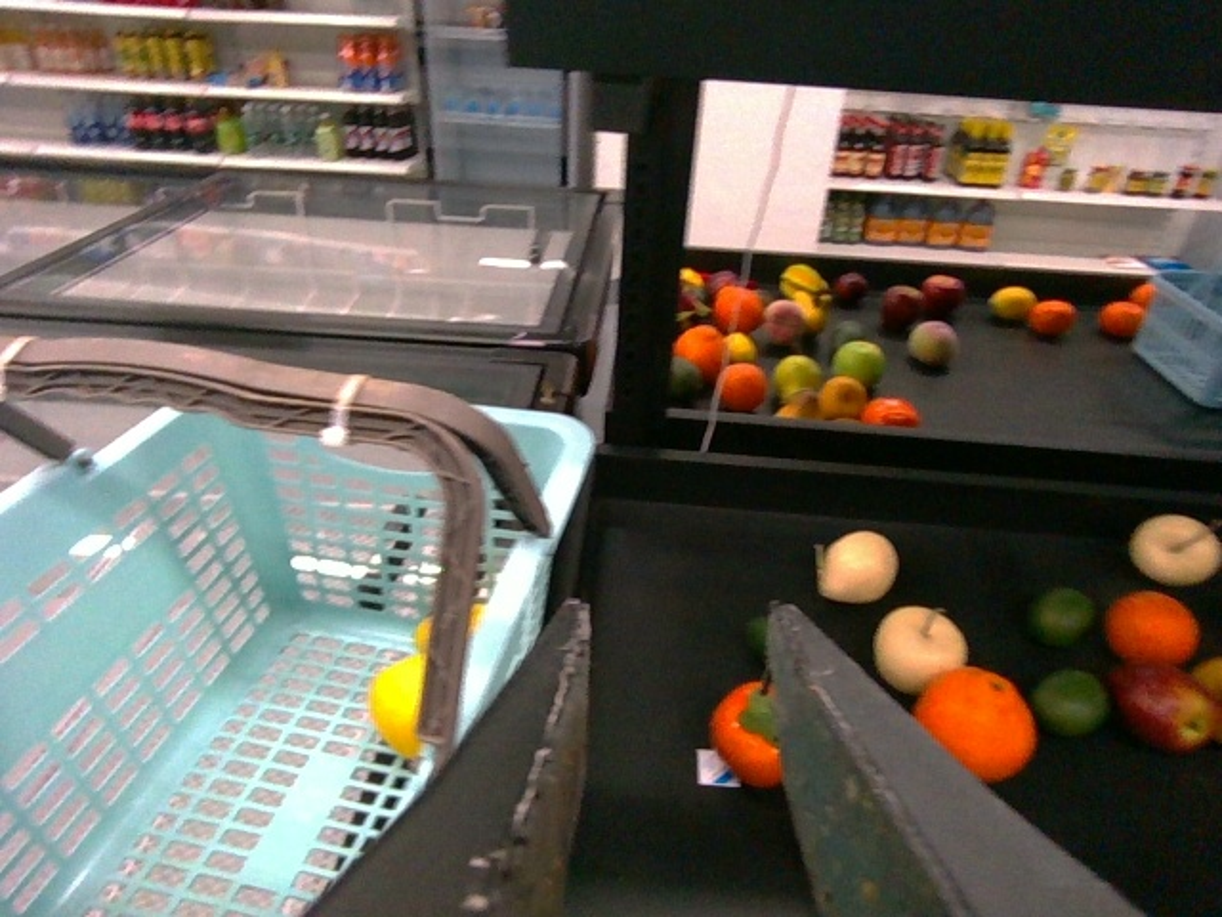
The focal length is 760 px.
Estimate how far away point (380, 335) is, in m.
1.049
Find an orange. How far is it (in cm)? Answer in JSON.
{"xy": [969, 707], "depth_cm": 64.4}
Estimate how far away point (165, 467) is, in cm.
46.9
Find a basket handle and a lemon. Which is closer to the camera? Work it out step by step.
Basket handle: at (252, 392), depth ≈ 27.7 cm
Lemon: at (396, 688), depth ≈ 46.7 cm
Compare the depths: 27.7 < 46.7
Closer: basket handle
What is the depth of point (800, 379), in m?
1.227
